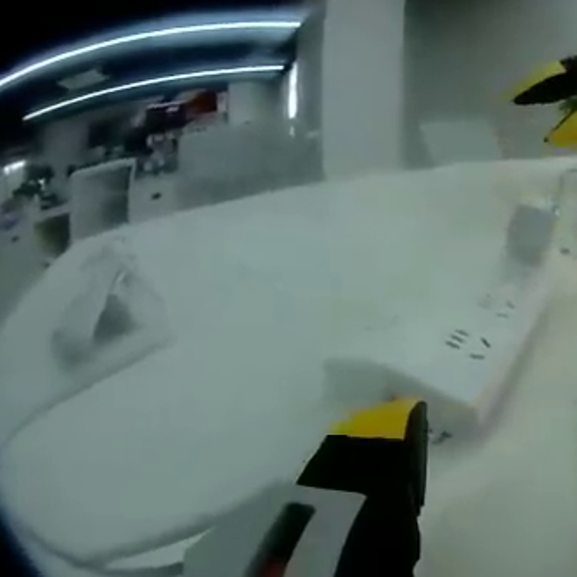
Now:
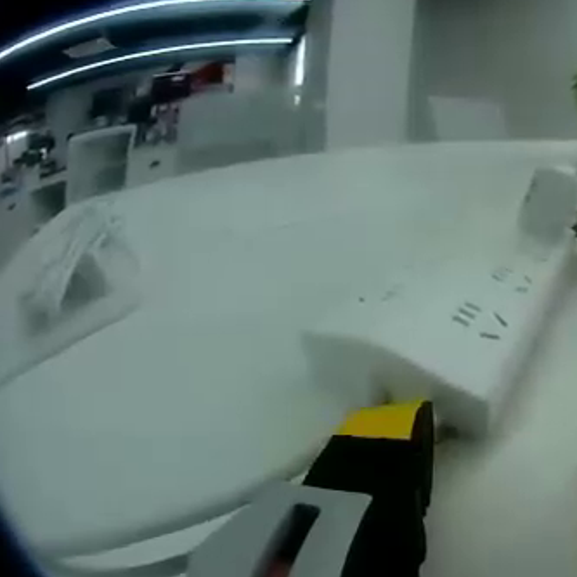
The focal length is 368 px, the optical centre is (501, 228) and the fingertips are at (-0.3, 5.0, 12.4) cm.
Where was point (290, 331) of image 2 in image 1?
[306, 360]
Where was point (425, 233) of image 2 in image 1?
[426, 260]
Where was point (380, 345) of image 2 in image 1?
[386, 367]
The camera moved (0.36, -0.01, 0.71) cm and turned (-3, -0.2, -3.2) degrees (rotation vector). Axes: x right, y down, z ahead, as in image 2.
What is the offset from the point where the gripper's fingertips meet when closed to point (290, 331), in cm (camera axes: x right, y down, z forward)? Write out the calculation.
In image 1: (306, 360)
Lens distortion: large, but it has little effect on this depth
With the camera's turn undone = (306, 360) rotated by (3, 0.2, 3.2) degrees = (304, 328)
Shift in x = 304 − 290 = 14 px
Pixels from centre = 304 − 501 = -197 px
Depth = (focal length × move right − pixels from centre × move ahead) ÷ shift = (368 × 0.36 − (-197) × 0.71) ÷ 14 = (132.48 − (-139.87)) ÷ 14 = 272.35 ÷ 14 = 19.5 cm
Right of the camera ≈ -13.1 cm
Down from the camera ≈ 6.4 cm
From the fingertips = (right, down, depth) − fingertips = (-13.1, 6.4, 19.5) − (-0.3, 5.0, 12.4) = (-12.8, 1.4, 7.1) cm
Is that point where the fingertips would close? no
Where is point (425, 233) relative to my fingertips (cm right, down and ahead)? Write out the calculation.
In image 1: (426, 260)
Lens distortion: small
With the camera's turn undone = (426, 260) rotated by (3, 0.2, 3.2) degrees = (426, 236)
Shift in y = 236 − 233 = 3 px, too small to triangulate
Depth by eye ≈ 36.6 cm
Right of the camera = (x − centre x) × depth ÷ focal length = (425 − 501) × 36.6 ÷ 368 = -7.6 cm
Down from the camera = (y − centre y) × depth ÷ focal length = (233 − 228) × 36.6 ÷ 368 = 0.5 cm
From the fingertips = (right, down, depth) − fingertips = (-7.6, 0.5, 36.6) − (-0.3, 5.0, 12.4) = (-7.3, -4.5, 24.2) cm
Is that point where the fingertips would close? no
